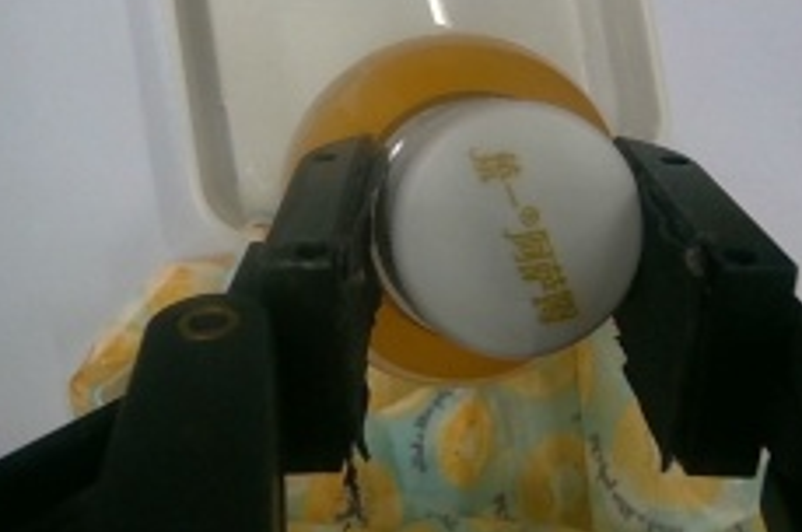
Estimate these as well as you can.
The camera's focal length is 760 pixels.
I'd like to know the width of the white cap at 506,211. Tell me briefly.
roughly 0.032 m

